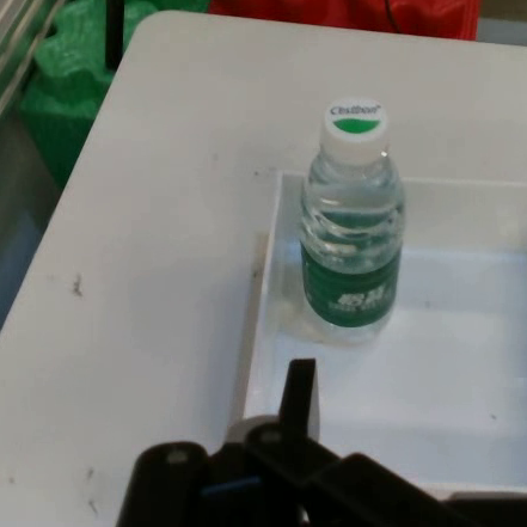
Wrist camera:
Wider than 7.8 centimetres? I mean the bottle.
A) Yes B) No
B) No

Estimate the distance between the camera and the bottle.
A) 36.8 centimetres B) 17.5 centimetres C) 4.0 centimetres D) 8.4 centimetres
A) 36.8 centimetres

How wide does the cap measure?
A) 6.5 centimetres B) 13.6 centimetres C) 3.1 centimetres
C) 3.1 centimetres

How far away from the viewer does the cap sit?
A) 64.3 centimetres B) 33.8 centimetres C) 17.8 centimetres
B) 33.8 centimetres

